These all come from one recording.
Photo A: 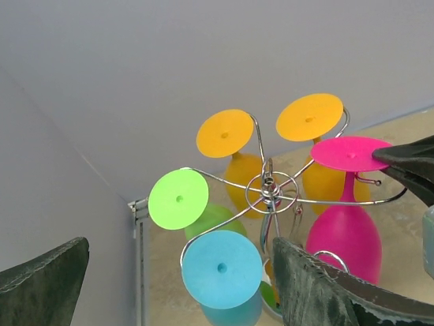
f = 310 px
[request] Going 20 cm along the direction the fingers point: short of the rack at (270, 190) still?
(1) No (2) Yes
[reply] (1) No
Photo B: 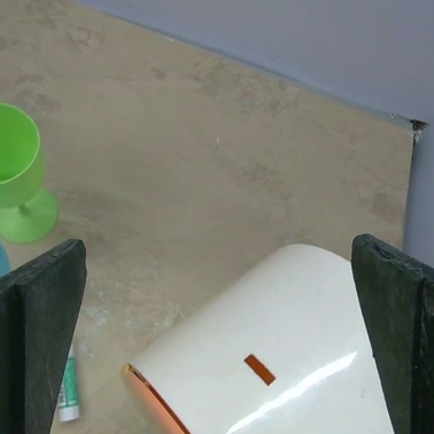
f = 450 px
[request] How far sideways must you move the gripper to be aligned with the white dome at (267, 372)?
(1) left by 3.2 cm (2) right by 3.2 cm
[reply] (2) right by 3.2 cm
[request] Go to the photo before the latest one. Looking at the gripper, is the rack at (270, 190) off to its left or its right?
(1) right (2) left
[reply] (1) right
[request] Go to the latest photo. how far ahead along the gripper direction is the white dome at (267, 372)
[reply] 0.8 cm
